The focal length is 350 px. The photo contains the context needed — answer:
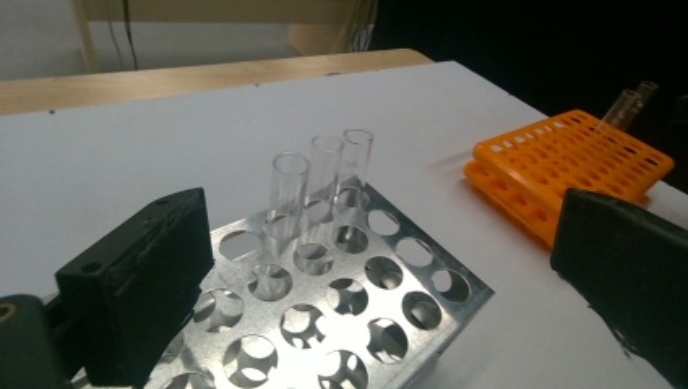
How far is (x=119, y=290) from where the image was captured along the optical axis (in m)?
0.058

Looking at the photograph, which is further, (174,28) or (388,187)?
(174,28)

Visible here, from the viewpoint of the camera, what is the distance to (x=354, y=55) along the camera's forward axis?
609 mm

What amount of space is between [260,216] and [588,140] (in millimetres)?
388

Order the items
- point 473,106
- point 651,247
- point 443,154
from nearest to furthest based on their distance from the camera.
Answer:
point 651,247
point 443,154
point 473,106

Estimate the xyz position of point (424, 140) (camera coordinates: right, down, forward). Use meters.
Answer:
(0.094, -0.064, 0.413)

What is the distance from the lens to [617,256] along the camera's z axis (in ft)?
0.246

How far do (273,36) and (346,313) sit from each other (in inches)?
92.06

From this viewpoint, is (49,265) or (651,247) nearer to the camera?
(651,247)

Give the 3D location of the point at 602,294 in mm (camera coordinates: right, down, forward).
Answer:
(58, 22, 79)

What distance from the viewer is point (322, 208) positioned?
0.184m

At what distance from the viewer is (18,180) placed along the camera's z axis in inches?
9.71

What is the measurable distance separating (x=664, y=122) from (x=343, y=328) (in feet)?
3.566

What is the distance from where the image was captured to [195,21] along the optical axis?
1.429m

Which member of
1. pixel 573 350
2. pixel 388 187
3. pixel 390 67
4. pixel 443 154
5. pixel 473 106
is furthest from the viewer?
pixel 390 67

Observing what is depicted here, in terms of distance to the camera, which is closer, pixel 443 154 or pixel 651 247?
pixel 651 247

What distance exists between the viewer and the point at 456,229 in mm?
310

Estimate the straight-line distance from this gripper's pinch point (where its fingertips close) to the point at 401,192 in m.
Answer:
0.225

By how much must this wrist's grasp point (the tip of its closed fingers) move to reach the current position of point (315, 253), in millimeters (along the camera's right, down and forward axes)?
(-23, 26, 53)

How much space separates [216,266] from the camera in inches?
5.86

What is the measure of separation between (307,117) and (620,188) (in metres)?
0.317

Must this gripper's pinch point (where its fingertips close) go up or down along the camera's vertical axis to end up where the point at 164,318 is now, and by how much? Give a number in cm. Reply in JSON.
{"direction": "down", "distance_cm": 2.3}

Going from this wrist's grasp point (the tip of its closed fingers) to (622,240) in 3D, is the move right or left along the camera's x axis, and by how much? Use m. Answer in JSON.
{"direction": "right", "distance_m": 0.049}

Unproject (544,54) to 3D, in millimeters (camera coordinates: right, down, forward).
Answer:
(607, -425, 1056)

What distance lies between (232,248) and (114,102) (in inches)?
10.58

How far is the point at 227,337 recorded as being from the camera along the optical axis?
12.8 cm

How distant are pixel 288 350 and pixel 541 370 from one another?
0.187m
